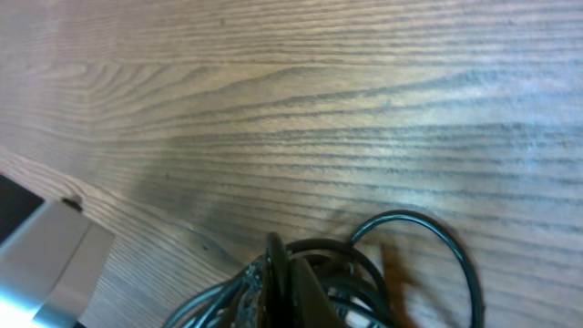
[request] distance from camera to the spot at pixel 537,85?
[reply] 12.4 cm
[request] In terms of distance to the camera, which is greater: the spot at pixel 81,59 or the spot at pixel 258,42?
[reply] the spot at pixel 81,59
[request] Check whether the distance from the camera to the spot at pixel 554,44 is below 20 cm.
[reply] yep
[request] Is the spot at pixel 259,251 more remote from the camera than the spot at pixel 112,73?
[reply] nope
